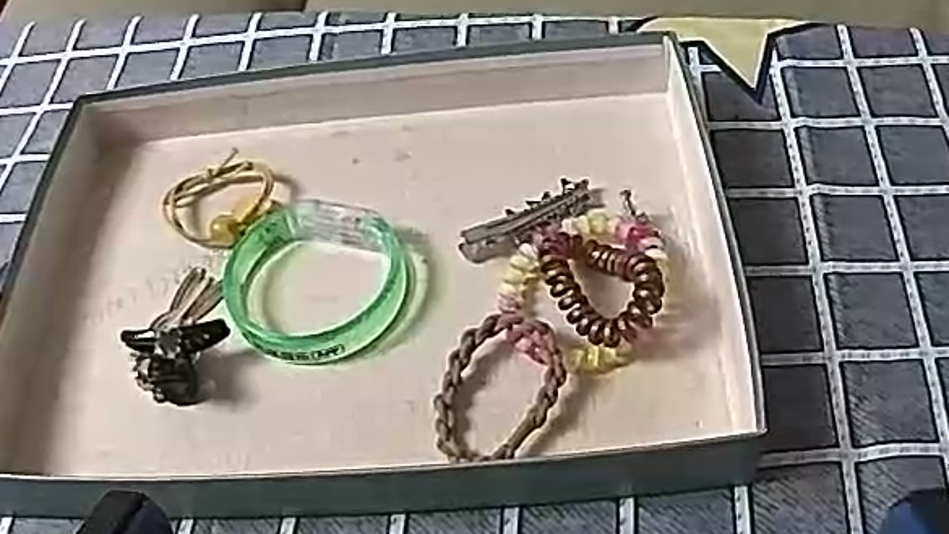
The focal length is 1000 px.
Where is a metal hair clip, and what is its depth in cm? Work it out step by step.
Pixel: (487, 239)
Edges: (462, 254), (594, 188)
Size in the image = √((594 - 462)² + (254 - 188)²) = 148 px
Actual size ≈ 6.3 cm
Depth = focal length × actual size / size in the image = 1000 × 6.3 / 148 = 42.6 cm
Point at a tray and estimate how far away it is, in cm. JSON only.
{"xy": [433, 145], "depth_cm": 45.2}
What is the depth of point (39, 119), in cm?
50.3
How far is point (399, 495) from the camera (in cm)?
32.4
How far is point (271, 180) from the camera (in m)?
0.43
